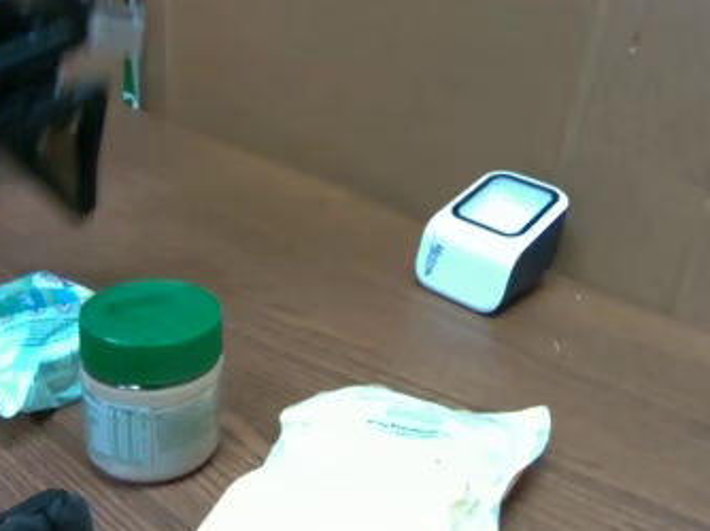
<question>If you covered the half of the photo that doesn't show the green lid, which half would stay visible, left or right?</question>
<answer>left</answer>
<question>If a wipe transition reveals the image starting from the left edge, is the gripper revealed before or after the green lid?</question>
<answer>after</answer>
